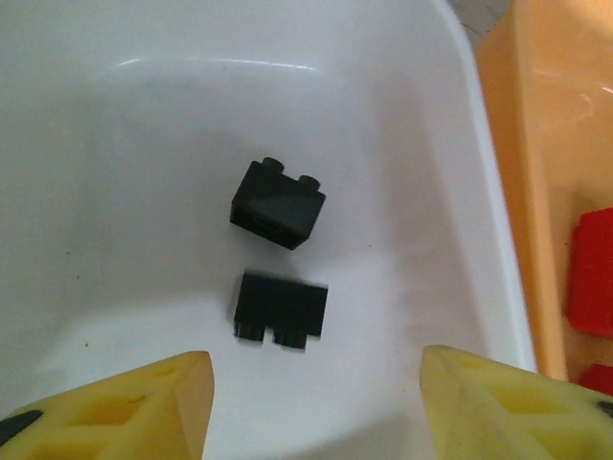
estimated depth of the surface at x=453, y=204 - 14.0 centimeters
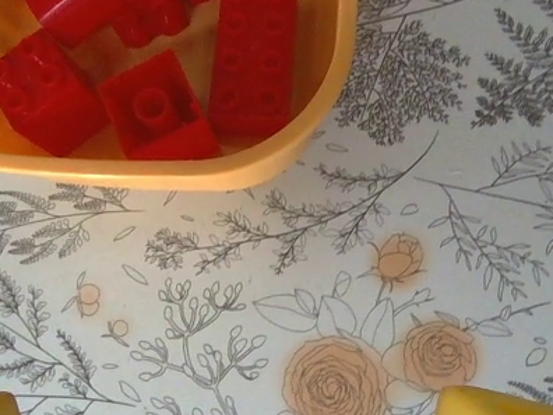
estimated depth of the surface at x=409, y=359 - 21.3 centimeters
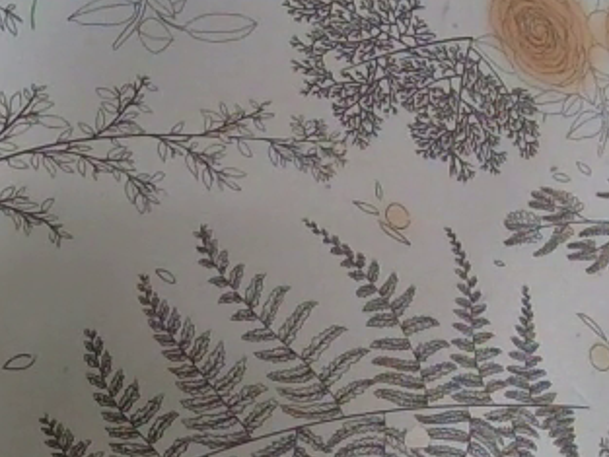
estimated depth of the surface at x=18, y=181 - 16.4 centimeters
